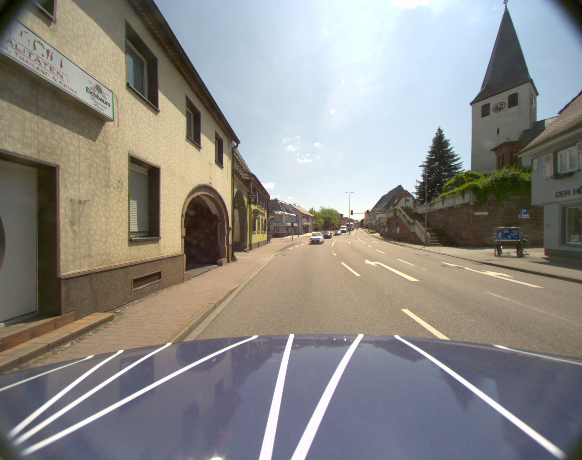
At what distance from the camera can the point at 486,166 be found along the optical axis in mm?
33799

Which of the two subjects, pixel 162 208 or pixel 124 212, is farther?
pixel 162 208

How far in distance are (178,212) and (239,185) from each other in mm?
7439

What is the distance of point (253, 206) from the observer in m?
17.3

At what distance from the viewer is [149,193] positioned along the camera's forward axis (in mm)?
4843

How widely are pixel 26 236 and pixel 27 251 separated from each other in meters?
0.20

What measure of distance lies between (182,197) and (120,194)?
2136mm

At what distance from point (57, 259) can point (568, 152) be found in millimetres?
17902

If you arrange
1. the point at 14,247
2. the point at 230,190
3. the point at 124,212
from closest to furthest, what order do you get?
the point at 14,247 < the point at 124,212 < the point at 230,190

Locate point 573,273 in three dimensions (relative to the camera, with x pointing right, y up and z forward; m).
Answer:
(10.35, -1.51, 7.52)

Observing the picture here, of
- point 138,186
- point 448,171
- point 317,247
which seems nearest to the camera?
point 138,186

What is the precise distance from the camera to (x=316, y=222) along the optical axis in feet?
252

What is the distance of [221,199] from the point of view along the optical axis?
9016mm

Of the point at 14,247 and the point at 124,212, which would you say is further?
the point at 124,212

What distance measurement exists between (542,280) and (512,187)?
48.4 ft

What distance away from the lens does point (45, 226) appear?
8.94 ft

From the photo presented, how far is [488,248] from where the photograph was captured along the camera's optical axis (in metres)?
17.5

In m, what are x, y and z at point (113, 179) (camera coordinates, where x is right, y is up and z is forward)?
(-3.27, 0.97, 3.75)

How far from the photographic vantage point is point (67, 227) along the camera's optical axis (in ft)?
9.73

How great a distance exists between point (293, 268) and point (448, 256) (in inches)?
430

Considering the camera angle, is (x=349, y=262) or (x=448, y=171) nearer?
(x=349, y=262)

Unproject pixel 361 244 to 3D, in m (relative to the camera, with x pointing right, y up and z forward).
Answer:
(8.19, -1.49, 24.15)

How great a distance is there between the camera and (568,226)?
388 inches
